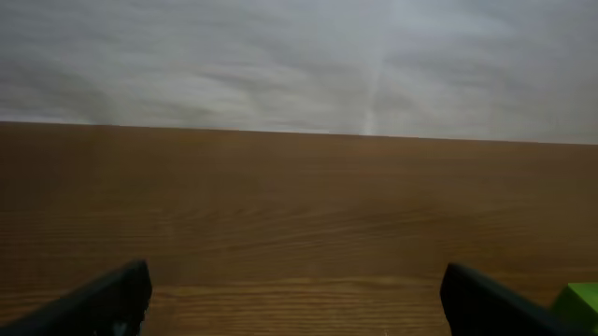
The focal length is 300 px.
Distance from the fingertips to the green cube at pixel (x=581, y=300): 0.235 m.
